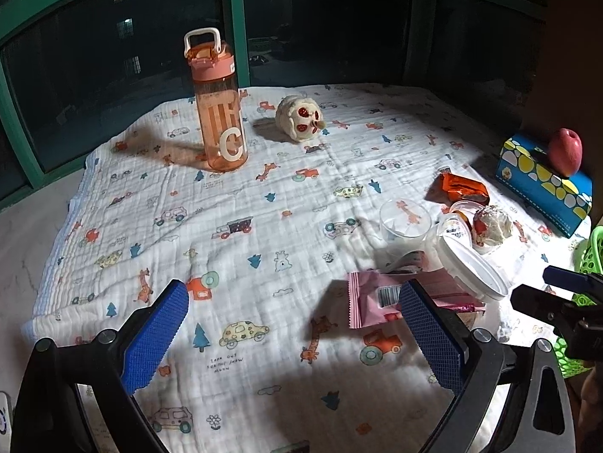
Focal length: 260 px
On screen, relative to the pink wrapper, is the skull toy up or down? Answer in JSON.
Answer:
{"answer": "up"}
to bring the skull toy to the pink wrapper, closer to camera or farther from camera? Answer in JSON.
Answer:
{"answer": "closer"}
